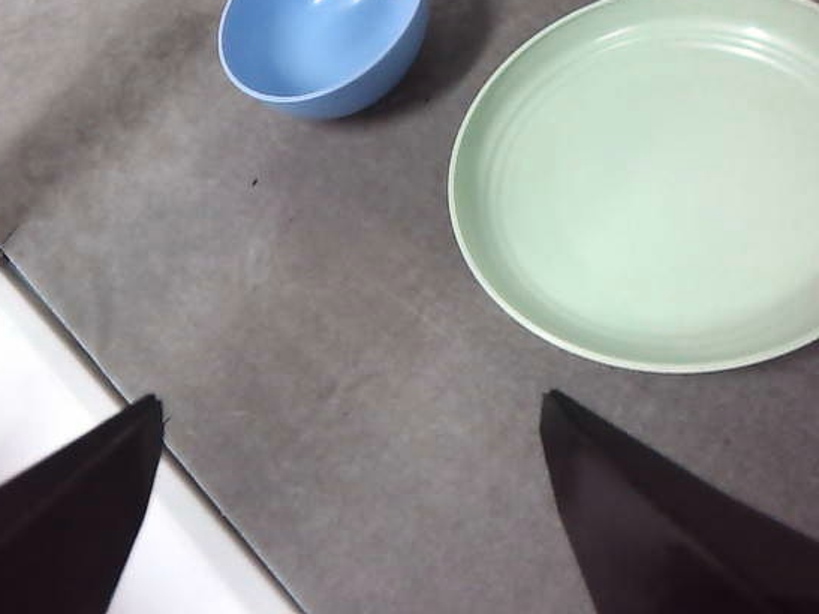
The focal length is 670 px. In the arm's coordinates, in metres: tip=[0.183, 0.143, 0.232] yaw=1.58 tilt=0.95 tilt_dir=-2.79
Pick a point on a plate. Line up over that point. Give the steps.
Plate: at (653, 174)
Spot straight below the gripper: (555, 538)
Error right in the picture: about 0.071 m
Error up in the picture: about 0.163 m
Picture right, in the arm's axes = (cos(yaw), sin(yaw)) = (cos(1.58), sin(1.58)) = (-0.009, 1.000)
Picture up, in the arm's axes = (-sin(yaw), cos(yaw)) = (-1.000, -0.009)
Move = error right * picture right + error up * picture up = 0.071 * (-0.009, 1.000) + 0.163 * (-1.000, -0.009) = (-0.164, 0.070) m
Target = tip + move = (0.183, 0.143) + (-0.164, 0.070) = (0.019, 0.213) m
Length of the move = sqrt((-0.164)^2 + 0.070^2) = 0.178 m
Lined up to begin with (within 0.02 m)? 0.178 >= 0.02, so no
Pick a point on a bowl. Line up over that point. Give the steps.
Bowl: at (324, 9)
Spot straight below the gripper: (555, 538)
Error right in the picture: about -0.103 m
Error up in the picture: about 0.331 m
Picture right, in the arm's axes = (cos(yaw), sin(yaw)) = (cos(1.58), sin(1.58)) = (-0.009, 1.000)
Picture up, in the arm's axes = (-sin(yaw), cos(yaw)) = (-1.000, -0.009)
Move = error right * picture right + error up * picture up = -0.103 * (-0.009, 1.000) + 0.331 * (-1.000, -0.009) = (-0.330, -0.106) m
Target = tip + move = (0.183, 0.143) + (-0.330, -0.106) = (-0.147, 0.037) m
Length of the move = sqrt((-0.330)^2 + (-0.106)^2) = 0.347 m
Lined up to begin with (within 0.02 m)? 0.347 >= 0.02, so no
